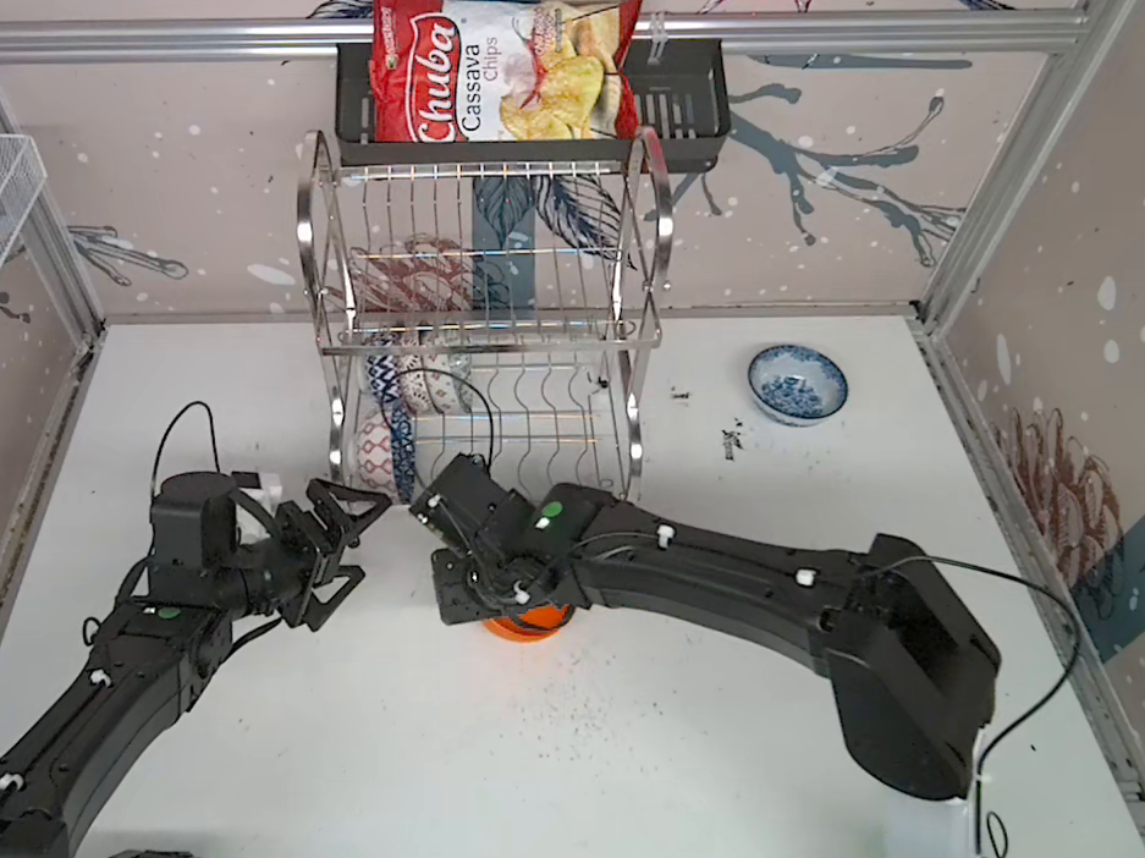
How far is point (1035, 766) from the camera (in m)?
0.86
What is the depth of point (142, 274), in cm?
124.5
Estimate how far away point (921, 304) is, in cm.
128.1
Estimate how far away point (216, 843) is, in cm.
81.4
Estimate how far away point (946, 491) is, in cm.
106.0
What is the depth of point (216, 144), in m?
1.10
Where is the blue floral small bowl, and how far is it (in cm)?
(792, 383), 114.6 cm
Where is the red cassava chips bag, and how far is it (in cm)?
(494, 70), 90.3 cm
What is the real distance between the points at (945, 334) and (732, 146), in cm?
46.2
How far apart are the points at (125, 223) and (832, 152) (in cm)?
92.1
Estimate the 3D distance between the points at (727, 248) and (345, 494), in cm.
69.4
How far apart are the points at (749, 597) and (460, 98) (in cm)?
59.9
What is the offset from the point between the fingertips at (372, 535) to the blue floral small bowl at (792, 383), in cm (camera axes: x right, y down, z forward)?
51.0, -14.9, 29.6
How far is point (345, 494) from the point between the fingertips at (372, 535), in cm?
7.1
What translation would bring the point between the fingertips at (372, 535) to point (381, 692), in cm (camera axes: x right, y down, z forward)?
0.4, 16.7, 5.2
